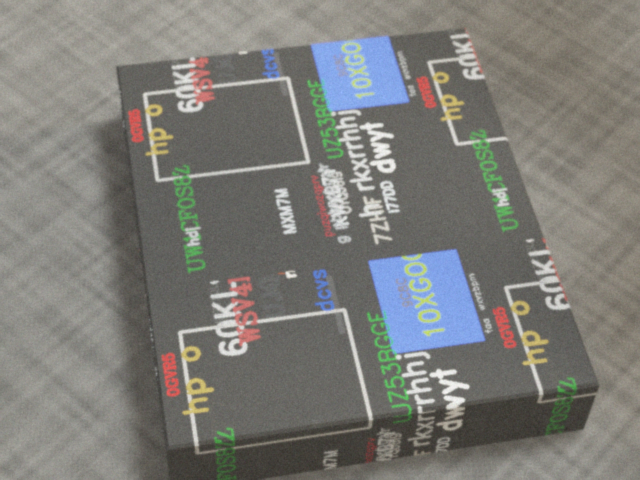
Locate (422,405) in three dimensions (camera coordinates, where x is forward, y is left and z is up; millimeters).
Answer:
(344, -27, -43)

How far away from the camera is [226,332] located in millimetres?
356

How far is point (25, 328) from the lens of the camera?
1.261 feet

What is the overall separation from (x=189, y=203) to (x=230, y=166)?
18 millimetres

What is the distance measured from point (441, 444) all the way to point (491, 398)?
2.3cm

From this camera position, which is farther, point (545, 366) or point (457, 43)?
point (457, 43)

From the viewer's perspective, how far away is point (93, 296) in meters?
0.392

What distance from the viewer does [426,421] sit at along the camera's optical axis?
1.140ft

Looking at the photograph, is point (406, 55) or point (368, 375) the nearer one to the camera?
point (368, 375)

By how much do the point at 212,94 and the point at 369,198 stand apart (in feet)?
0.207

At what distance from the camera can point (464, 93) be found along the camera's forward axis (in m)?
0.415

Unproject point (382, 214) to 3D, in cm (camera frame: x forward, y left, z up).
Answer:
(38.4, -1.8, 0.7)

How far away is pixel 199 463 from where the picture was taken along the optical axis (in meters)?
0.342

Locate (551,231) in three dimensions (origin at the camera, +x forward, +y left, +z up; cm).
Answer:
(41.3, -7.2, 0.3)

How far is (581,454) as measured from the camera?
1.193 ft

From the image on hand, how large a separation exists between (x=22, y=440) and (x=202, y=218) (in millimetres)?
80

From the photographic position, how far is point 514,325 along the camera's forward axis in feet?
1.182

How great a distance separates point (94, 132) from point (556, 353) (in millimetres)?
171

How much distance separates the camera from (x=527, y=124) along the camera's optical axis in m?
0.441

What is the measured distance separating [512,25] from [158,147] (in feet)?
0.481
